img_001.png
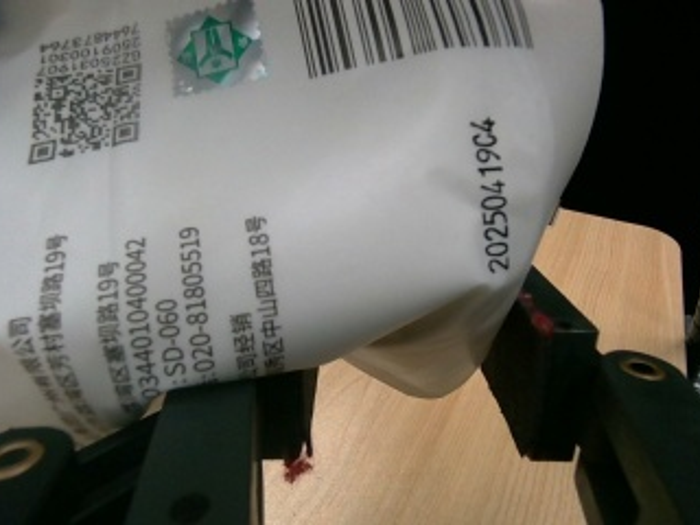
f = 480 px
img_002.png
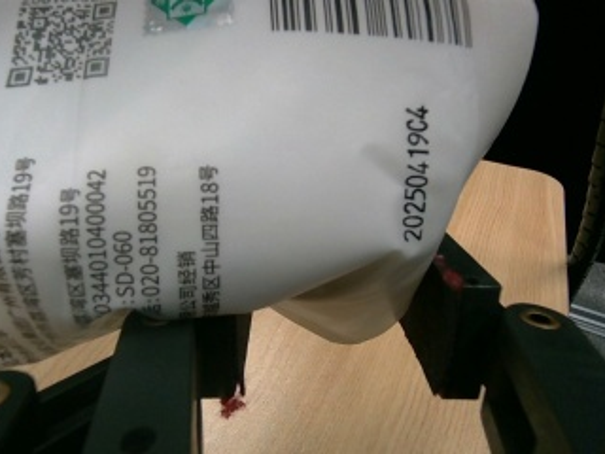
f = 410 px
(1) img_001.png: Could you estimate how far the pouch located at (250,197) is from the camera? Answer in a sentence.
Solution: The depth at the pouch located at (250,197) is 2 inches.
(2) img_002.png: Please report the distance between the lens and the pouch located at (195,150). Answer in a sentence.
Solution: Looking through the camera, the pouch located at (195,150) is about 2 inches away.
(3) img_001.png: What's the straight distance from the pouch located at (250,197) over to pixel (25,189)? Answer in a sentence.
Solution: The direct distance between the pouch located at (250,197) and pixel (25,189) works out to 1 inch.
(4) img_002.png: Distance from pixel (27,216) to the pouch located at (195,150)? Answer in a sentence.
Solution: The pouch located at (195,150) and pixel (27,216) are 1 inch apart.
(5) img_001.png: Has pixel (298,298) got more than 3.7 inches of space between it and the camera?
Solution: no
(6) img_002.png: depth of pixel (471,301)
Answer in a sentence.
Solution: In camera coordinates, pixel (471,301) has a depth of 3 inches.
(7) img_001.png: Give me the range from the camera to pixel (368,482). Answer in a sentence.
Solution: From where the picture was taken, pixel (368,482) is about 7 inches away.
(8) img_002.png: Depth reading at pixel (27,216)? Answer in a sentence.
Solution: The z-distance from the camera to pixel (27,216) is 2 inches.
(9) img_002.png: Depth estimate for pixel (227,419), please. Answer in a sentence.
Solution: From the lens, pixel (227,419) is about 6 inches away.
